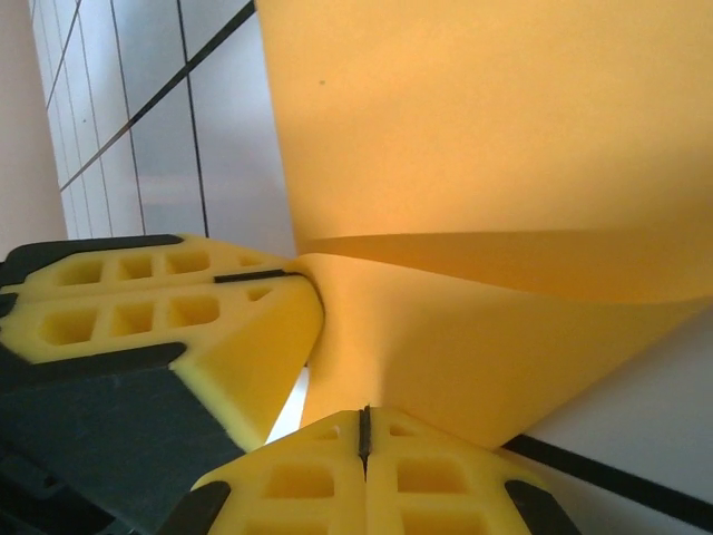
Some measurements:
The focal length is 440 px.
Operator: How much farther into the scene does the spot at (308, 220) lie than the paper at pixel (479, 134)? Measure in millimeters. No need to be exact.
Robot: approx. 43 millimeters
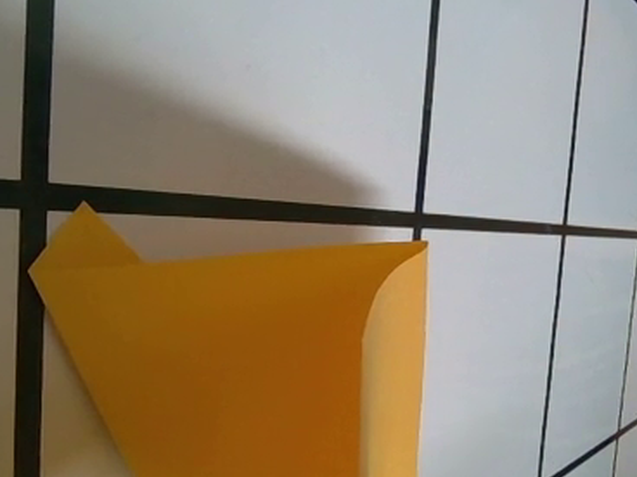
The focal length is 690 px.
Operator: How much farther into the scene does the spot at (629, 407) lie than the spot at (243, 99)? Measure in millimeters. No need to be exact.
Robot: approx. 213 millimeters
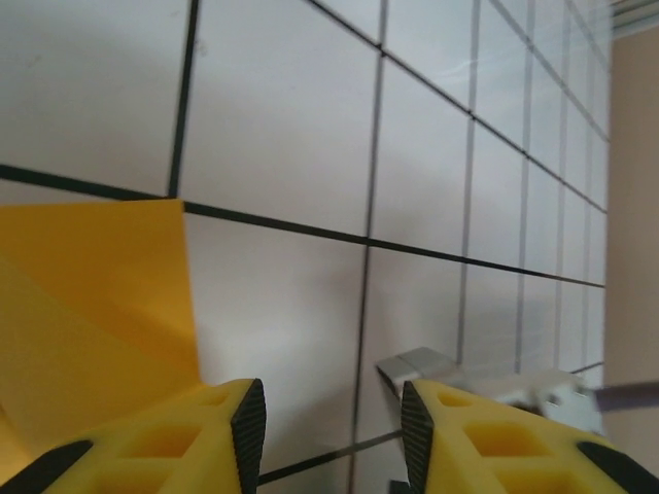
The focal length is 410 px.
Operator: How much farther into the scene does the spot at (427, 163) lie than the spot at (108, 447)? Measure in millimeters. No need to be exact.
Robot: approx. 178 millimeters
